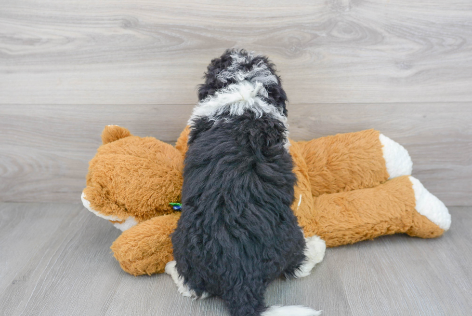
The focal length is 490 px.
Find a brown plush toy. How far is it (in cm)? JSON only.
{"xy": [321, 192], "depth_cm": 91.0}
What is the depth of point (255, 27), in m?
0.90
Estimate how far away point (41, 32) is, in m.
0.93
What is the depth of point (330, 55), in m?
0.91
